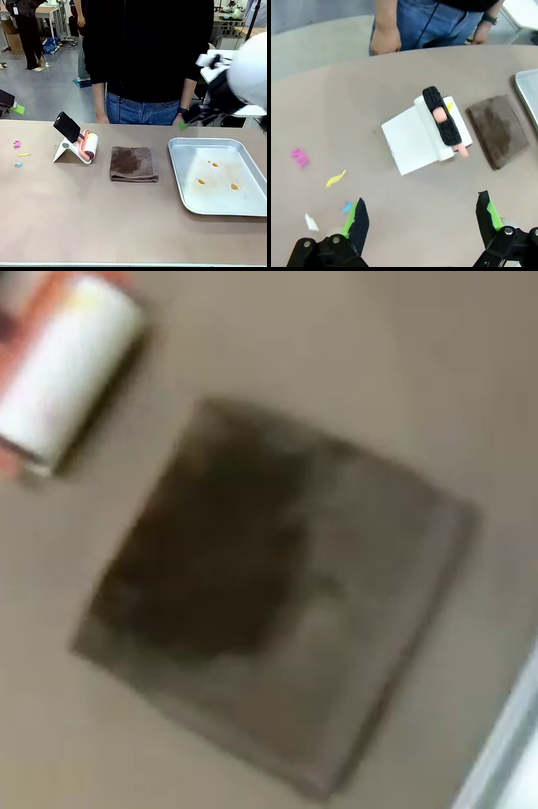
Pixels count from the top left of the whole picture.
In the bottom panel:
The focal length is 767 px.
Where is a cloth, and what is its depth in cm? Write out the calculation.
Location: (275, 591)
Edge pixels: (196, 729), (354, 444)
Apparent size = √((354 - 196)² + (729 - 444)²) = 326 px
Actual size ≈ 16.4 cm
Distance from the camera = focal length · actual size / apparent size = 767 · 16.4 / 326 = 38.6 cm
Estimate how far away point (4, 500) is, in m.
0.433
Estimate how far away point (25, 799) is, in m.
0.397
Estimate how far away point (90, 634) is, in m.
0.384
